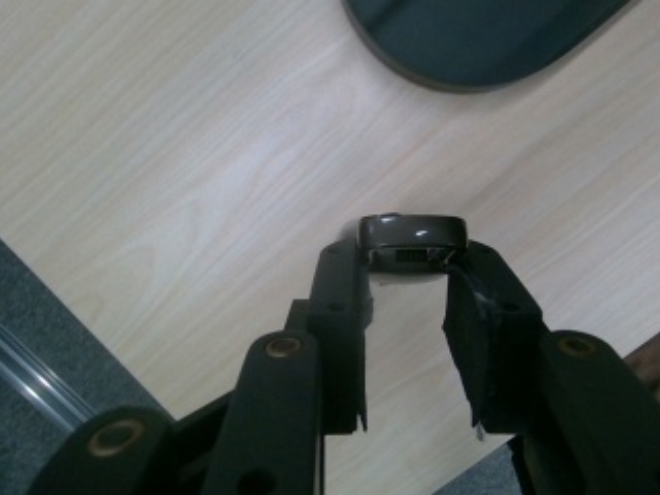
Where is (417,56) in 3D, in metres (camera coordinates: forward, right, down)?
(0.253, 0.051, -0.109)

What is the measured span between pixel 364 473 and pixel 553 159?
0.242 m

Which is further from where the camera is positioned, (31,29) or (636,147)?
(31,29)

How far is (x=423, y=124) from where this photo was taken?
263 millimetres

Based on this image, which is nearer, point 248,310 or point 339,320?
point 339,320

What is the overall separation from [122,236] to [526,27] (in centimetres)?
27.4

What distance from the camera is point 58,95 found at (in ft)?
0.918

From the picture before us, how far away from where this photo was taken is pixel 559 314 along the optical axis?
0.275 meters

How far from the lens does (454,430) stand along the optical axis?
296mm

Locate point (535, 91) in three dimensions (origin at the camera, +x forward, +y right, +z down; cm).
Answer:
(25.3, 12.0, -9.1)

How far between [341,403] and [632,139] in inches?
10.49

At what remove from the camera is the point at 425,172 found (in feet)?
0.878

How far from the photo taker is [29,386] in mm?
1105

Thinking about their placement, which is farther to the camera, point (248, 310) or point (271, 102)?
point (248, 310)

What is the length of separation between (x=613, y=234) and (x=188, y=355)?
283 mm

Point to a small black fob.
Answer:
(413, 242)

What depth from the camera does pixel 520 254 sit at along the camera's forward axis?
0.888 ft

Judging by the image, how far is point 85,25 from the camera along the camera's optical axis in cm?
27.1
